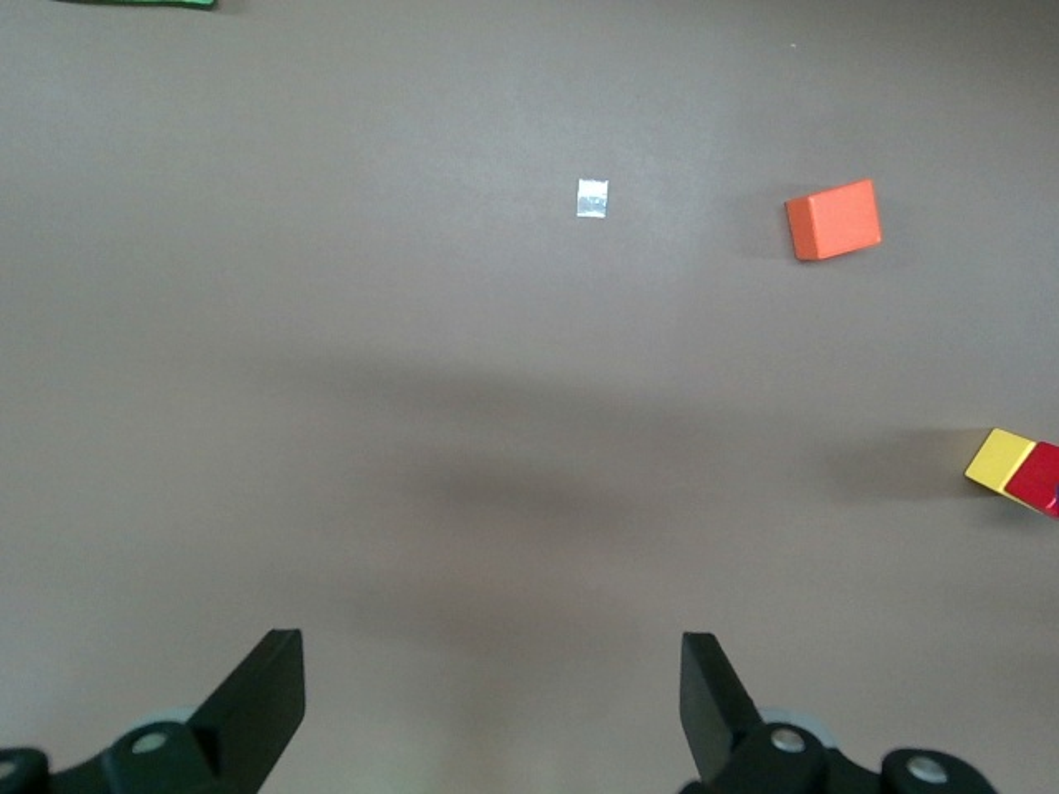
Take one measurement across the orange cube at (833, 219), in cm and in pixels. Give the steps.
Physical span ~ 4.8 cm
Edges: (826, 191), (843, 252)
Span in pixels = sqrt((843 - 826)**2 + (252 - 191)**2) = 63 px
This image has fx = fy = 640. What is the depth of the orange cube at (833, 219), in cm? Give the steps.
Distance = focal length * physical span / span in pixels = 640 * 4.8 / 63 = 48.8 cm
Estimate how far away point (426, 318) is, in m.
0.556
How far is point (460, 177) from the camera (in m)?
0.529
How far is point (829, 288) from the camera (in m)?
0.542
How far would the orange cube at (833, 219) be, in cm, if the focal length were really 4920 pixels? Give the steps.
Distance = focal length * physical span / span in pixels = 4920 * 4.8 / 63 = 374.9 cm
